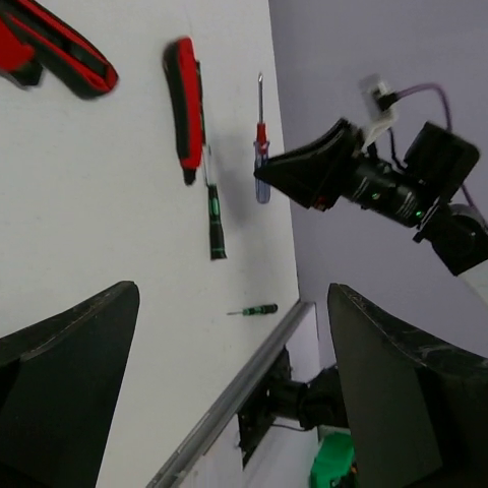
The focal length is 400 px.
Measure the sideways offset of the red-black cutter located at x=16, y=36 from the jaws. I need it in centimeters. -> Estimate: 14.4 cm left.
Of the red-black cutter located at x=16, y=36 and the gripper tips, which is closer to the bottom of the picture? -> The gripper tips are closer to the bottom edge than the red-black cutter located at x=16, y=36.
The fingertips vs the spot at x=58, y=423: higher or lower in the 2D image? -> In the 2D image, the fingertips appear higher than the spot at x=58, y=423.
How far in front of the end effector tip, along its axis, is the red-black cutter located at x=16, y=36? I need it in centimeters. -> 18.4 cm.
